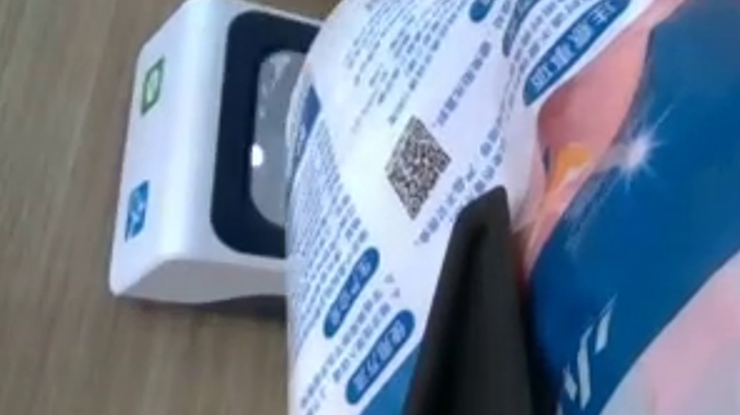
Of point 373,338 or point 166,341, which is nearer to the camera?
point 373,338

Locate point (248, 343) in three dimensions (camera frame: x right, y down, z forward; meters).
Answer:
(-0.041, 0.047, 0.282)

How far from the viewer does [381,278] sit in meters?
0.138

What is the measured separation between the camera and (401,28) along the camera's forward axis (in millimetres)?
157

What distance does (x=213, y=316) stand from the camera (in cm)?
27.8

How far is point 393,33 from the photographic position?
159 millimetres

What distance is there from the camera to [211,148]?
0.833ft

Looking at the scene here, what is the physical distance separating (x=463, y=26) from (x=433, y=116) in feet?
0.052

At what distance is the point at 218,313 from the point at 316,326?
5.40 inches

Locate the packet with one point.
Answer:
(711, 323)

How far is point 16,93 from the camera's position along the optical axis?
0.878ft

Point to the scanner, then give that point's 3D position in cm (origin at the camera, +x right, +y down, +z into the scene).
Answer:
[201,161], at (-4.9, -1.3, 25.2)

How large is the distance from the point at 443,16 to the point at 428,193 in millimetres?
33

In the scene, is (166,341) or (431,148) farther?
(166,341)

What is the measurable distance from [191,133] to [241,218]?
1.14 inches

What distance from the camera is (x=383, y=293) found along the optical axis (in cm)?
13.6

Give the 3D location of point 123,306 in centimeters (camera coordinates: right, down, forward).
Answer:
(-7.6, 3.1, 26.4)

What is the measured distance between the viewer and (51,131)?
0.884 ft
